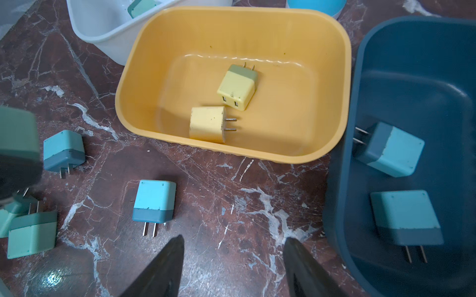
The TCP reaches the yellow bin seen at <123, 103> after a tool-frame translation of 0.128 m to the left, 0.046 m up and 0.132 m forward.
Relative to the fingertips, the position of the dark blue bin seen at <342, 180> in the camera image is higher.
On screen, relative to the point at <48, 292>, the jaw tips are higher.
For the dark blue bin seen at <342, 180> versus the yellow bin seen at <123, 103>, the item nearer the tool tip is the dark blue bin.
